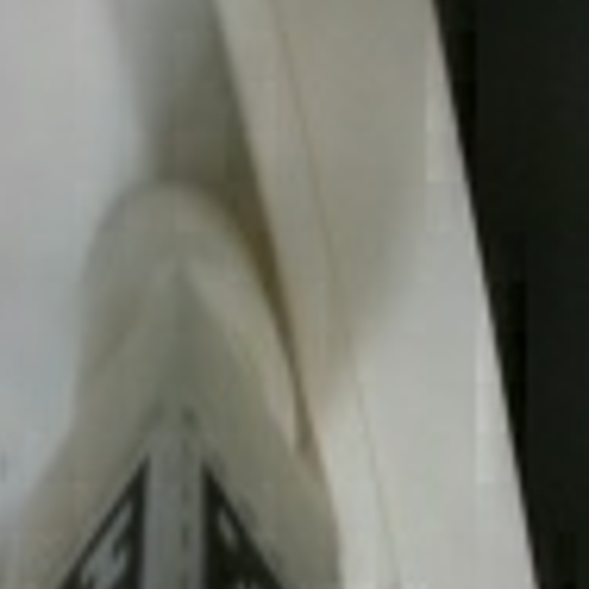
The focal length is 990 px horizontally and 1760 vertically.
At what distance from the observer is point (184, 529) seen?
0.096 meters

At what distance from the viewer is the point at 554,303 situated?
18.0 centimetres

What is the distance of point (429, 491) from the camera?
149mm

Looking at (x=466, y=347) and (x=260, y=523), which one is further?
(x=466, y=347)

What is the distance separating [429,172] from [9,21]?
66 mm

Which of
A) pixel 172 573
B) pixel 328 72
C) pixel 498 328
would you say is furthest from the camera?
pixel 498 328

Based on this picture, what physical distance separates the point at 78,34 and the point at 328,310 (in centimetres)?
4.8

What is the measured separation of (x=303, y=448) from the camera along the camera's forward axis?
14.7cm

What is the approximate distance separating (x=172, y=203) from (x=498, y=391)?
2.11 inches

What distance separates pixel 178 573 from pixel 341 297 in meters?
0.056

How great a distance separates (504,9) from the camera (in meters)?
0.170

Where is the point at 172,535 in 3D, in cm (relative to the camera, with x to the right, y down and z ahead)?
(-1.2, 1.3, 9.5)

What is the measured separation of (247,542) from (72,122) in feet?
0.220

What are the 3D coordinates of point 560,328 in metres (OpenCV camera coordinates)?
(0.048, 0.004, 0.182)

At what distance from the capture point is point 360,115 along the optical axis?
0.452 ft

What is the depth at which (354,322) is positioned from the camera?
0.143m

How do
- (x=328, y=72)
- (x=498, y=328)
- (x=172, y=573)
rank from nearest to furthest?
(x=172, y=573) < (x=328, y=72) < (x=498, y=328)

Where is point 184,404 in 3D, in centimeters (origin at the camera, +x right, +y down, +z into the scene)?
(-1.2, 0.7, 11.0)

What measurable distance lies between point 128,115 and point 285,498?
54mm

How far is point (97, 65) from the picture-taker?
15.6 centimetres

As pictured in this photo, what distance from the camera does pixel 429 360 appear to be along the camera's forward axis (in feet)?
0.477

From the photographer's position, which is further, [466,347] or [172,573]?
[466,347]
